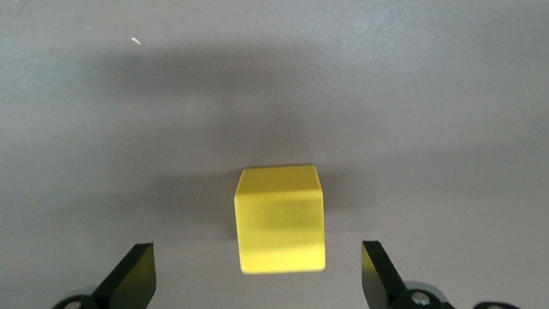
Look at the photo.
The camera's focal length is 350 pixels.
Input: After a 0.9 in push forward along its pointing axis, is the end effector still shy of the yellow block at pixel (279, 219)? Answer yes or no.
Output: Yes.
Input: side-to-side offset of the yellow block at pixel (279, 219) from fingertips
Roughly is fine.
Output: 1 cm right, approximately.
